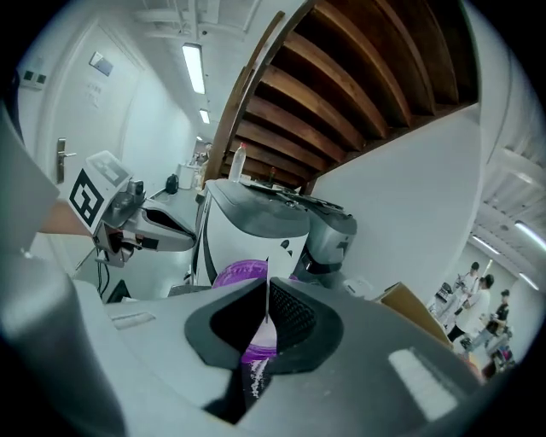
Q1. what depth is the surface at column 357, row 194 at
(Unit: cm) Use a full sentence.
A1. Along the camera's viewing axis, the surface at column 357, row 194 is 115.2 cm out.

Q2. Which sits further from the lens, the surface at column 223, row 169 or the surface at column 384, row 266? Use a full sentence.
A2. Of the surface at column 384, row 266 and the surface at column 223, row 169, the one with the larger depth is the surface at column 223, row 169.

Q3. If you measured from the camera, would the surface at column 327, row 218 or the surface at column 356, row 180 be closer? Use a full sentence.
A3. When the surface at column 327, row 218 and the surface at column 356, row 180 are compared by distance to the camera, the closer is the surface at column 327, row 218.

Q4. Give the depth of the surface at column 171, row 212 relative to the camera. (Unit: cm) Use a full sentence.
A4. Seen from the camera, the surface at column 171, row 212 lies at a depth of 18.7 cm.

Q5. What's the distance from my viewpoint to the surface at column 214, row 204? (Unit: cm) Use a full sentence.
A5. The camera's distance to the surface at column 214, row 204 comes out to 52.7 cm.

